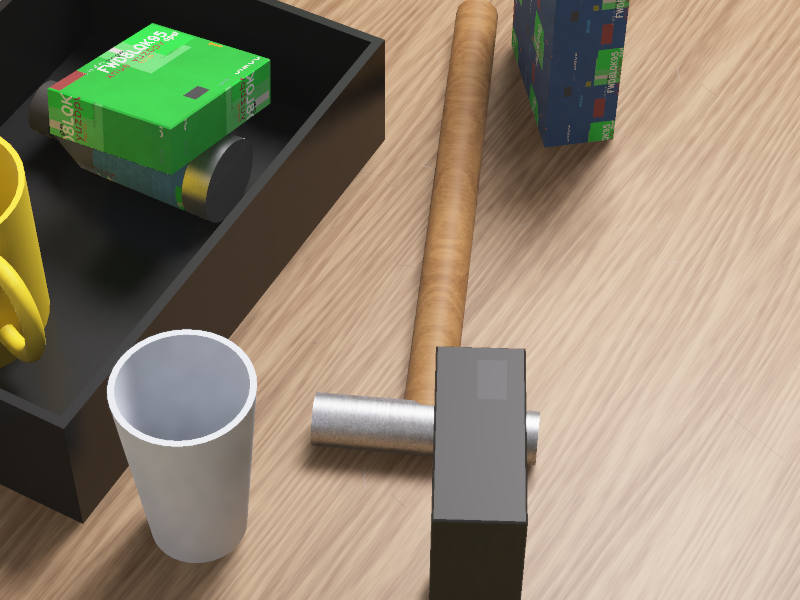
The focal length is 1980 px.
1. How far away from the viewer does the hammer @ x=438, y=263 sit?
About 40.5 inches.
2. Camera-to-spot at pixel x=621, y=331 range?
Somewhere near 40.6 inches.
3. What's the camera's distance to the cup @ x=183, y=406?
The camera is 36.3 inches from the cup @ x=183, y=406.
4. The box @ x=479, y=474 — depth?
I'd estimate 30.1 inches.
